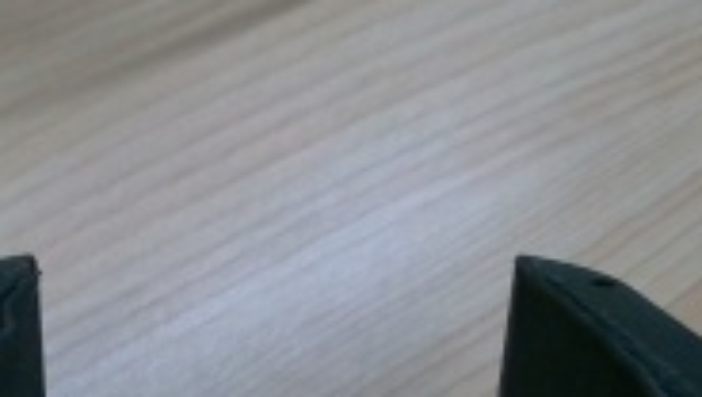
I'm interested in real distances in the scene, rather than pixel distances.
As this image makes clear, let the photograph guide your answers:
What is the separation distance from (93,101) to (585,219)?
10.2cm

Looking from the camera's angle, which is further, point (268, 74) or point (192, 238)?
point (268, 74)

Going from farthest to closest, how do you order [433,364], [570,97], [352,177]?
[570,97]
[352,177]
[433,364]

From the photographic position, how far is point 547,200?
0.174m

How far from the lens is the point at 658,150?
0.188m

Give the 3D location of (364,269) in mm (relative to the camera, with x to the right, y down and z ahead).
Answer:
(2, 13, 156)

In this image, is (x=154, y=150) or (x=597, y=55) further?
(x=597, y=55)

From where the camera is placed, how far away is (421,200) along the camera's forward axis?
0.169m

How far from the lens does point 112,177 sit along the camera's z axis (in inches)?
6.27

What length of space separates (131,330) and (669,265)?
102 millimetres

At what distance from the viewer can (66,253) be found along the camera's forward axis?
0.147 meters

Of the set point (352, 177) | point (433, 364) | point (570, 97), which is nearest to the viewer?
point (433, 364)

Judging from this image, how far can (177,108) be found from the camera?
0.566 ft

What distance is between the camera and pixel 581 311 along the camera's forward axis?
0.089m

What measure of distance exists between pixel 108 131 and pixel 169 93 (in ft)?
0.055

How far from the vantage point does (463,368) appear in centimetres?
14.8

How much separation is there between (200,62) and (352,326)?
2.77 inches

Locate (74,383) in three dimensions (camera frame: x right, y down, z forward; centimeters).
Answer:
(-4.6, 3.1, 13.2)

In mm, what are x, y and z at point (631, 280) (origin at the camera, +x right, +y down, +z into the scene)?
(51, 16, 165)

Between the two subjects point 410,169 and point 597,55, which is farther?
point 597,55

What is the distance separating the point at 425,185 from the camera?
0.562 feet

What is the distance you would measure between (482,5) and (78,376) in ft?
0.426
